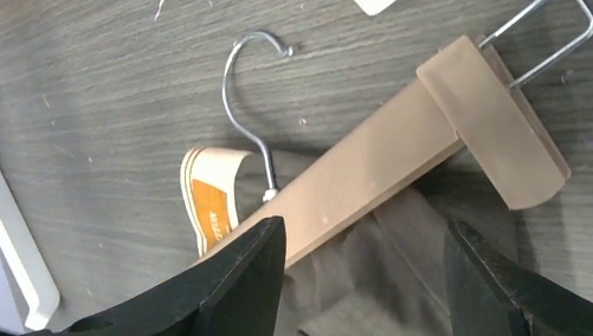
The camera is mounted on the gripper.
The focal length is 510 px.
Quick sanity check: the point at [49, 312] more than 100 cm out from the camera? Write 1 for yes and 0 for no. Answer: 0
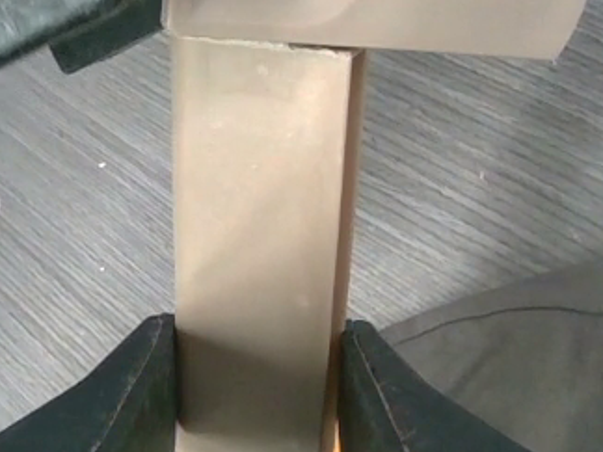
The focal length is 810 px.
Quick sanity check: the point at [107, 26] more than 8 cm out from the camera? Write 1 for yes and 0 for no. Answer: 1
